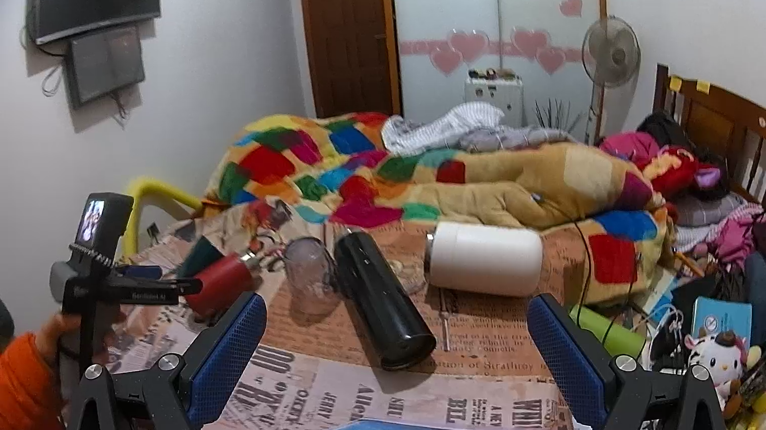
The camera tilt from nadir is 56°.
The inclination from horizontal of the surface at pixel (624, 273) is 33°.
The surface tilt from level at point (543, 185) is 58°.
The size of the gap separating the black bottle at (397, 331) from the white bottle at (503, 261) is 0.038 metres.
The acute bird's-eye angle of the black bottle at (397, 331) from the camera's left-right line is 67°.
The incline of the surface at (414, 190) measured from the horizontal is 6°.
